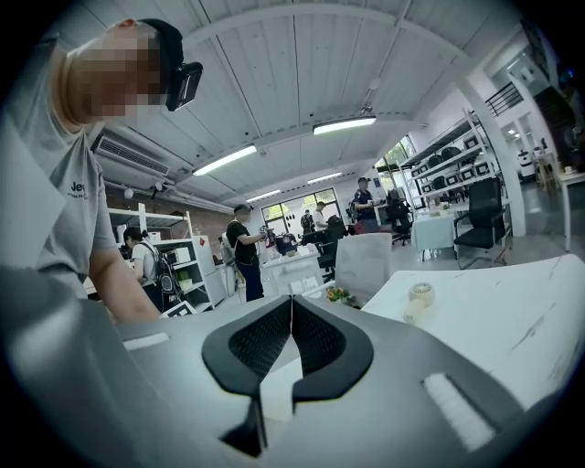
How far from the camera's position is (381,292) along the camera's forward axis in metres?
0.41

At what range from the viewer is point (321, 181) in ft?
15.99

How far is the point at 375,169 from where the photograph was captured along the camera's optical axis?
4.75m

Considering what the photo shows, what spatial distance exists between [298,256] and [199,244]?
90.92 inches

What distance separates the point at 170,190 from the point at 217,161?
1396 mm

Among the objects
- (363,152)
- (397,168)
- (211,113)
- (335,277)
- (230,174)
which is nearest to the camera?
(335,277)

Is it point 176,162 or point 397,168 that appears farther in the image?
point 397,168

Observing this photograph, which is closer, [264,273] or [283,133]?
[283,133]

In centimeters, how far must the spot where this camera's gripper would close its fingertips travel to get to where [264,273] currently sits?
464.1

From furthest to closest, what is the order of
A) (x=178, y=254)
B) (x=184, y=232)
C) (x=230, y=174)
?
(x=230, y=174) → (x=184, y=232) → (x=178, y=254)

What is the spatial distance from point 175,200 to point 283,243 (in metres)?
2.90

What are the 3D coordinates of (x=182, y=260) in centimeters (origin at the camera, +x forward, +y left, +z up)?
(202.3, 193.9, -58.7)

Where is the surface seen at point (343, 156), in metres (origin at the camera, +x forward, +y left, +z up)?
(4.029, -1.641, 2.296)

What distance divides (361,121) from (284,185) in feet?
10.68

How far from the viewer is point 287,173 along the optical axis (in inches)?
168.05

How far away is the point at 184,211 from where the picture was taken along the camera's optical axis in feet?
10.05

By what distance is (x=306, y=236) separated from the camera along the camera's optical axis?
9.775ft

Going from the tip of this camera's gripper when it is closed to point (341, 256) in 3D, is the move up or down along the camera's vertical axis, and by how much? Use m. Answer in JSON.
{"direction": "down", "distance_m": 0.161}

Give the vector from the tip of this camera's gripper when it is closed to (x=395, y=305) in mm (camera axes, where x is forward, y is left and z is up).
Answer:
(208, -305, -174)

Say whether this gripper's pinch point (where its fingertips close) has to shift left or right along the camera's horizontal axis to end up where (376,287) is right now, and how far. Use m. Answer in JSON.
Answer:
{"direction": "right", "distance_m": 0.494}

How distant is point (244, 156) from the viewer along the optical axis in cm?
276.6

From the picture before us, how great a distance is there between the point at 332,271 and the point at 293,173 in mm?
3253

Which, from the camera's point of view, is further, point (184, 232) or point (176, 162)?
point (184, 232)

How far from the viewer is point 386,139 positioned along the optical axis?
3253mm

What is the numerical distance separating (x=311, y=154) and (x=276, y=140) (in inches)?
57.20

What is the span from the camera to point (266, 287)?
10.283ft

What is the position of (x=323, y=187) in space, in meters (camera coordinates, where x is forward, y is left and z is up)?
(4.898, -1.127, 1.469)
